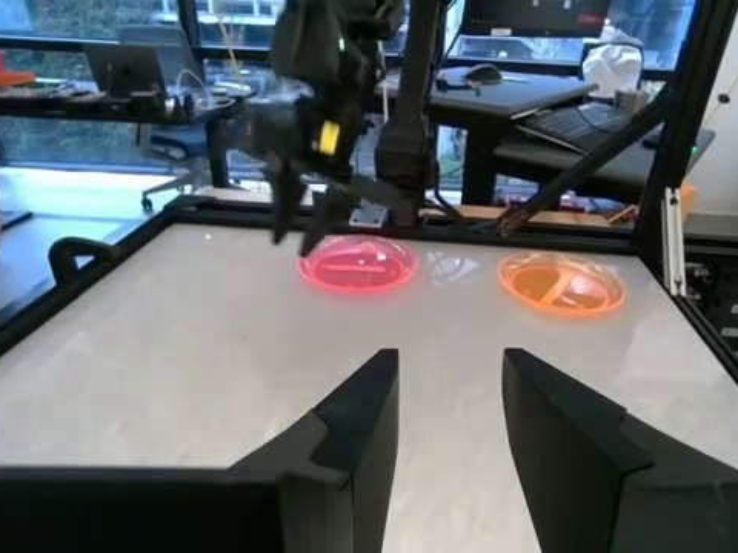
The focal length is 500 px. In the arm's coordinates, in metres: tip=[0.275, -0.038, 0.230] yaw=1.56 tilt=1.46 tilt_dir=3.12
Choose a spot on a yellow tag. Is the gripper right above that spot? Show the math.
Yellow tag: pixel (331, 129)
Going straight down, the gripper lands: below the picture
Gap right in the picture ≈ -0.074 m
Gap up in the picture ≈ 0.364 m
Picture right, in the arm's axes = (cos(yaw), sin(yaw)) = (cos(1.56), sin(1.56)) = (0.011, 1.000)
Picture up, in the arm's axes = (-sin(yaw), cos(yaw)) = (-1.000, 0.011)
Move = gap right × picture right + gap up × picture up = -0.074 × (0.011, 1.000) + 0.364 × (-1.000, 0.011) = (-0.365, -0.070) m
Goal = tip + move = (0.275, -0.038) + (-0.365, -0.070) = (-0.090, -0.108) m
Distance to move = √((-0.365)² + (-0.070)²) = 0.372 m
Lined up (within 0.02 m)? 0.372 ≥ 0.02, so no
